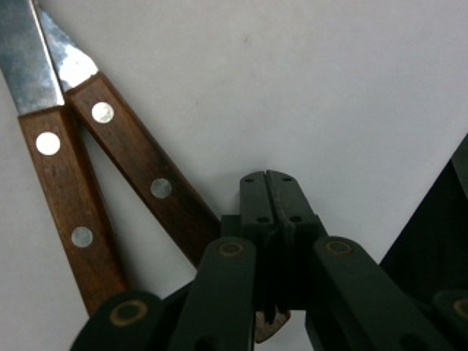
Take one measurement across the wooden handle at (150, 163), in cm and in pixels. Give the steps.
Physical size ≈ 1.3 cm
Edges: (129, 181), (164, 153)
Size in the image = √((164 - 129)² + (181 - 153)²) = 45 px
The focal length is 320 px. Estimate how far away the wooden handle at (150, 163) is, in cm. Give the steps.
Distance = focal length × physical size / size in the image = 320 × 1.3 / 45 = 9.2 cm
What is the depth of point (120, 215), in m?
0.103
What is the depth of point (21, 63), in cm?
8.9
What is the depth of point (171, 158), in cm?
10.4
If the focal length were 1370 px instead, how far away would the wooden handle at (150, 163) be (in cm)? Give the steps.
Distance = focal length × physical size / size in the image = 1370 × 1.3 / 45 = 39.6 cm
